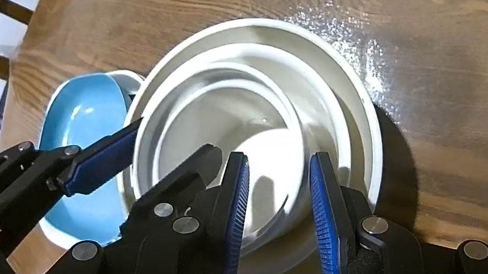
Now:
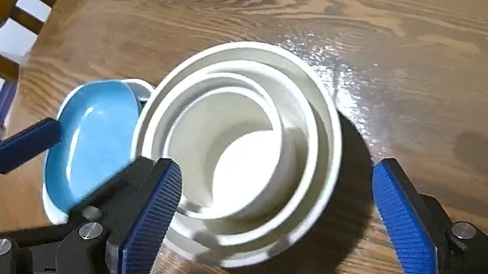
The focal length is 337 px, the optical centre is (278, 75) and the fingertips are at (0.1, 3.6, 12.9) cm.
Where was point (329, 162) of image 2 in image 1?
[367, 163]
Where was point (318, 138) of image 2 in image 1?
[349, 134]
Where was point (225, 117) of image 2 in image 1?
[226, 117]
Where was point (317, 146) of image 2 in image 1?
[349, 144]
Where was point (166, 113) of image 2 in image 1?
[153, 117]
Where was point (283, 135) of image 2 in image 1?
[303, 134]
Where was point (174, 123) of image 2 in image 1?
[163, 129]
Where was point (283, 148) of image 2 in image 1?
[306, 150]
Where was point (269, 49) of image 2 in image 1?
[277, 26]
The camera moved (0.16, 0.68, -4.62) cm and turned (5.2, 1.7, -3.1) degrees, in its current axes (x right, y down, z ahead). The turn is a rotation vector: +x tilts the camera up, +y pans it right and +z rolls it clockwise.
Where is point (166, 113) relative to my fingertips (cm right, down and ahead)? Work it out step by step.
Match in image 1: (153, 117)
Lens distortion: small
Corrected for the turn = (153, 117) rotated by (-5.2, -1.7, 3.1) degrees = (137, 142)
Parallax in x = 137 - 166 = -29 px
Pixels from centre = 137 - 278 = -141 px
Depth = (focal length * move right - pixels from centre * move ahead) / parallax = (337 * 0.16 - (-141) * (-4.62)) / (-29) = (53.92 - 651.42) / (-29) = -597.5 / (-29) = 20.6 cm
Right of the camera ~ -7.1 cm
Down from the camera ~ 2.5 cm
Offset = (right, down, depth) - fingertips = (-7.1, 2.5, 20.6) - (0.1, 3.6, 12.9) = (-7.2, -1.1, 7.7) cm
Between the fingers? no
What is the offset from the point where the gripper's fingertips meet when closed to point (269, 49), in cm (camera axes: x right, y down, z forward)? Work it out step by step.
Match in image 1: (277, 26)
Lens distortion: small
Corrected for the turn = (277, 26) rotated by (-5.2, -1.7, 3.1) degrees = (269, 57)
Parallax in y = 57 - 49 = 8 px, too small to triangulate
Depth by eye ~ 21.1 cm
Right of the camera = (x - centre x) * depth / focal length = (269 - 278) * 21.1 / 337 = -0.6 cm
Down from the camera = (y - centre y) * depth / focal length = (49 - 75) * 21.1 / 337 = -1.6 cm
Offset = (right, down, depth) - fingertips = (-0.6, -1.6, 21.1) - (0.1, 3.6, 12.9) = (-0.7, -5.2, 8.2) cm
Between the fingers? no
